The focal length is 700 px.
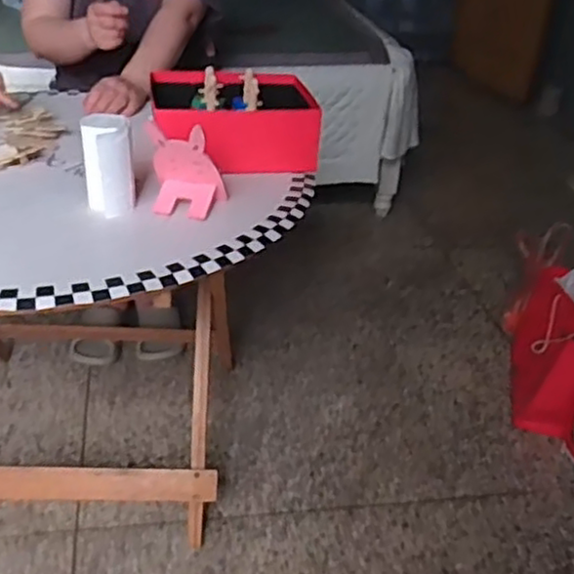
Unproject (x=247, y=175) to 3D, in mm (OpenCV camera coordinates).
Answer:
(-57, -164, 1037)

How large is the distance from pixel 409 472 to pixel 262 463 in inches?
11.39

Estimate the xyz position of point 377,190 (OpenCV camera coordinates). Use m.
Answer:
(0.291, -0.307, 2.241)

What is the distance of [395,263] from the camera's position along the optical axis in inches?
83.28

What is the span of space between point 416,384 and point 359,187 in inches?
33.71

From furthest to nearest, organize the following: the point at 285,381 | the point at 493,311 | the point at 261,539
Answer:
the point at 493,311 → the point at 285,381 → the point at 261,539

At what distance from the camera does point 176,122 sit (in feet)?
3.375

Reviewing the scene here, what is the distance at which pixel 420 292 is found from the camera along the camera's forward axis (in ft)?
6.384

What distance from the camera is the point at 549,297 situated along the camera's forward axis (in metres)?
1.543

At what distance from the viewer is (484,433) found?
1.453 meters

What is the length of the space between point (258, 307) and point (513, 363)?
2.065 ft

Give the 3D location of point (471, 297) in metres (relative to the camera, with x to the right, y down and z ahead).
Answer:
(0.510, 0.029, 1.903)

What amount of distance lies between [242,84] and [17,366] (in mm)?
819

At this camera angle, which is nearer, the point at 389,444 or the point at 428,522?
the point at 428,522

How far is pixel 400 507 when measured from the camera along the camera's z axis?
127.1 centimetres

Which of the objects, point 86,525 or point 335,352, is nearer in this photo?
point 86,525

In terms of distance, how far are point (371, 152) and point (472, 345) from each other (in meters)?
0.734

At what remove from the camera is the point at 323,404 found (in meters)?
1.491

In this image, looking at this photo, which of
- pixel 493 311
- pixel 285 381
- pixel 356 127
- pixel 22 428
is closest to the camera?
pixel 22 428

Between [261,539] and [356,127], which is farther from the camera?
[356,127]

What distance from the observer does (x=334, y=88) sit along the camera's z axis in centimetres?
202.2

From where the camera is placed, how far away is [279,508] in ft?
4.076

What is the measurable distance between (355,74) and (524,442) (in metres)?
1.132
